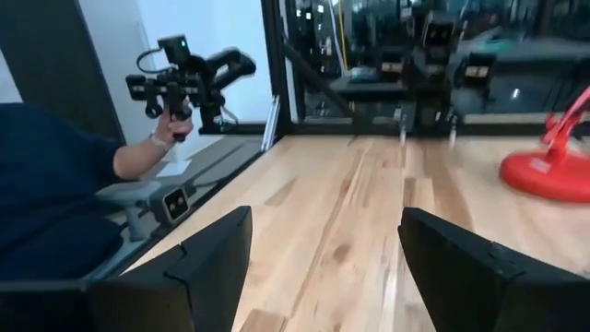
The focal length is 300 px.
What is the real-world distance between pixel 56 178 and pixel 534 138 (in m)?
0.955

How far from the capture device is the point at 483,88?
523 millimetres

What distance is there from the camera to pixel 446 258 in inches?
3.04

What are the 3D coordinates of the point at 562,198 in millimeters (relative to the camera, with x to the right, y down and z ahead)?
(363, 43, 414)

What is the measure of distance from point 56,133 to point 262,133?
0.448 meters

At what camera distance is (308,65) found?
0.759 metres

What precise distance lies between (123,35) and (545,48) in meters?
2.221

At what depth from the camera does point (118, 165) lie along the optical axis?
0.692m

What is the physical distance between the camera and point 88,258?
55.5 centimetres

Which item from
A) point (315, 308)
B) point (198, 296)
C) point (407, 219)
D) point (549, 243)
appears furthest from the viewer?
point (549, 243)

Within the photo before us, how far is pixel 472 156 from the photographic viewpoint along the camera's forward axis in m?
0.587

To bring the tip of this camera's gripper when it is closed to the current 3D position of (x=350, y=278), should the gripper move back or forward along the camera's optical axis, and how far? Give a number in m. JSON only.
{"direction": "forward", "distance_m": 0.212}

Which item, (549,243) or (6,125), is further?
(6,125)

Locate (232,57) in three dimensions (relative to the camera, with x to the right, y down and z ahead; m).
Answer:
(-0.151, -0.247, 0.680)

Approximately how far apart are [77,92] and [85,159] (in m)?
1.364

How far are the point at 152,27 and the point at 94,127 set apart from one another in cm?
73.8

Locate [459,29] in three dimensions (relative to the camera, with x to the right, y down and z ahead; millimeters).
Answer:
(265, -228, 498)

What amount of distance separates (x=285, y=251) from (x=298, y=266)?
0.033 meters

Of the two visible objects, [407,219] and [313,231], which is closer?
[407,219]

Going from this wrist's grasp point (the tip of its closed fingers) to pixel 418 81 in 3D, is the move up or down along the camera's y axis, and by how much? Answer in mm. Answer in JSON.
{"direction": "up", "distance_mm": 167}

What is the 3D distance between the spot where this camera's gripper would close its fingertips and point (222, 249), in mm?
44

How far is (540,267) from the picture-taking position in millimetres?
63

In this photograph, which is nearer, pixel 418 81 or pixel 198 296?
pixel 198 296

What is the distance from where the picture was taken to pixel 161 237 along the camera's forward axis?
1.382ft

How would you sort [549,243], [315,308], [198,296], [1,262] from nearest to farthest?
[198,296] → [315,308] → [549,243] → [1,262]

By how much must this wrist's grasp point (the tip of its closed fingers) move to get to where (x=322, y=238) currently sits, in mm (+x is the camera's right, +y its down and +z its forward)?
(18, 73, 282)

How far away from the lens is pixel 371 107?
0.829 m
